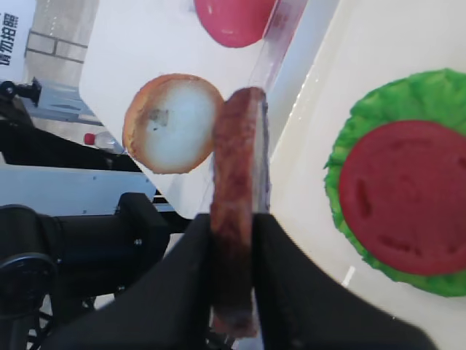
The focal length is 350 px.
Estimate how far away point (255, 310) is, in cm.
10.5
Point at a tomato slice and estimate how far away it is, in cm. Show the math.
Location: (404, 197)
Edges: (402, 121), (402, 270)
Size in pixels = 270 - 121 = 149 px
Physical size ~ 8.0 cm
Distance from the camera = focal length * physical size / size in pixels = 350 * 8.0 / 149 = 18.8 cm
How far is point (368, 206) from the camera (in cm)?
20.6
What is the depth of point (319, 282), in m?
0.077
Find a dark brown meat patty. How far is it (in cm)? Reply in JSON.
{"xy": [234, 181], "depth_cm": 10.0}
